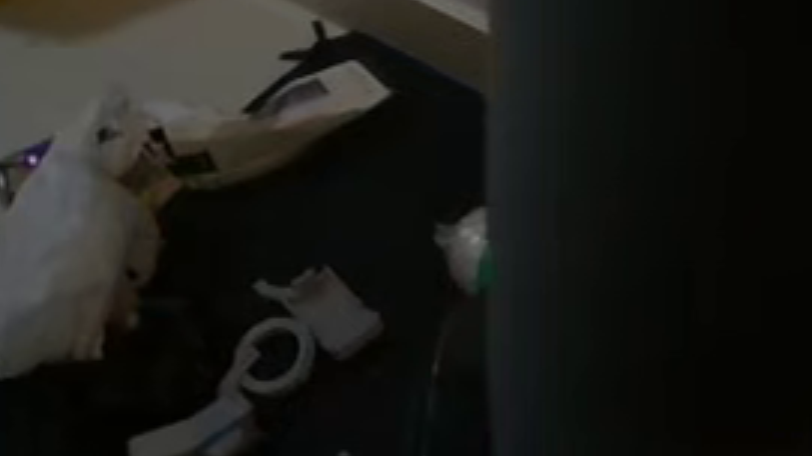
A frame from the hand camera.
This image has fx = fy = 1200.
Prompt: What's the span of the white bag seen at (79,244) along its longest direction, in millimeters?
Response: Somewhere around 165 mm.

Prompt: Not the length, the width: how wide is the white bag seen at (79,244), in millimeters?
Response: It measures about 90 mm.

